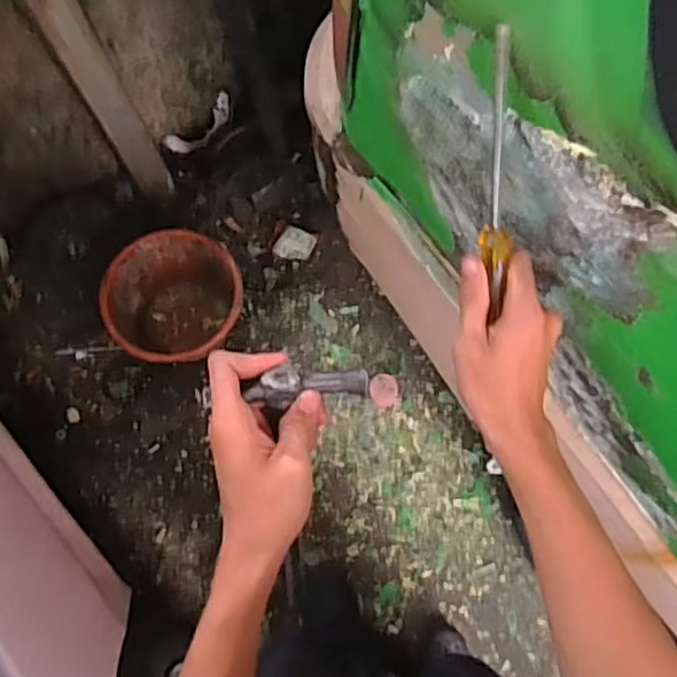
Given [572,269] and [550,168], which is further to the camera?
[572,269]

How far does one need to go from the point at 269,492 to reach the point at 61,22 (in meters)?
0.94

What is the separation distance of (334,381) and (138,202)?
4.315ft

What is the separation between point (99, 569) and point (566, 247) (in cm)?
84.9

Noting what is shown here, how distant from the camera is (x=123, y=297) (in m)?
1.45

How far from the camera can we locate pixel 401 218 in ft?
2.41

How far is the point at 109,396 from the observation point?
1.50 meters

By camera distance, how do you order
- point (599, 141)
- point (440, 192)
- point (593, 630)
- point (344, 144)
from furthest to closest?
point (344, 144) > point (440, 192) > point (593, 630) > point (599, 141)

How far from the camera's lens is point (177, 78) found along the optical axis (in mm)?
1454

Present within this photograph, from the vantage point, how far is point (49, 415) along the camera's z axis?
1471 mm

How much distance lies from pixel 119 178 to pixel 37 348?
42.9 centimetres

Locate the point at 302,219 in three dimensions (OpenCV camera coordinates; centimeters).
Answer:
(-8.5, -27.9, 159.4)

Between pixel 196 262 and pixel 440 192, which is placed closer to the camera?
pixel 440 192

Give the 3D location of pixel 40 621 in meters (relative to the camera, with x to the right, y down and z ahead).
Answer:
(-0.341, 0.324, 0.778)

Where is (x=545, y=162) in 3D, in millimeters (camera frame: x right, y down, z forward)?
(134, -114, 440)

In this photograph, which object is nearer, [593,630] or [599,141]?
[599,141]

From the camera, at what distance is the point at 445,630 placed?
134.4 cm

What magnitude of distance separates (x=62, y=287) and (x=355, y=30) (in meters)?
1.14

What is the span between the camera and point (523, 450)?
465 mm

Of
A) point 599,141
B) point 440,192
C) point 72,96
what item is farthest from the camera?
point 72,96

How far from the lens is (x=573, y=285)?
50.1 cm

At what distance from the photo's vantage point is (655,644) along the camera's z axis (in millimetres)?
419

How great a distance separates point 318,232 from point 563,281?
1122mm
